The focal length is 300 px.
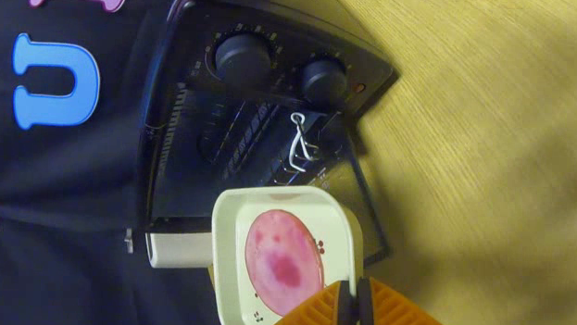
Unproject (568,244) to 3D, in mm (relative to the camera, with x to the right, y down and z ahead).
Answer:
(168, 61, 120)

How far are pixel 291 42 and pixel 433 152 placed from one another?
14.8 centimetres

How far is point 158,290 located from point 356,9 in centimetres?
95.5

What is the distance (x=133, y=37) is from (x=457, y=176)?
778 mm

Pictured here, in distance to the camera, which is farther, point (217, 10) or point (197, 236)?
point (197, 236)

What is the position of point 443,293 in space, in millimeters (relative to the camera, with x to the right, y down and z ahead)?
(122, 127, 205)

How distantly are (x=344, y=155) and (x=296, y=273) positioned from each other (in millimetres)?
124

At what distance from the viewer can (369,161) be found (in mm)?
292

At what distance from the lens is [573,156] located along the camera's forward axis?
12.2 cm

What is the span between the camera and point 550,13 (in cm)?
12.6

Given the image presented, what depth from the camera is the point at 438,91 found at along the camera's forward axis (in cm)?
22.0

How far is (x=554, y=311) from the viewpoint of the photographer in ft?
0.386

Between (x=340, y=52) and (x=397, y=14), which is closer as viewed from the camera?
(x=340, y=52)

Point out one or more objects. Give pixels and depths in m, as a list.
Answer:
- black toaster oven (252,85): 0.189 m
- pale wood-grain table (539,94): 0.142 m

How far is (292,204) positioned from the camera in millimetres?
198

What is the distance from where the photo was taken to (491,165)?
0.178m

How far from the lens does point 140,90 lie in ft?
2.540

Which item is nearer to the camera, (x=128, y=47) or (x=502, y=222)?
(x=502, y=222)
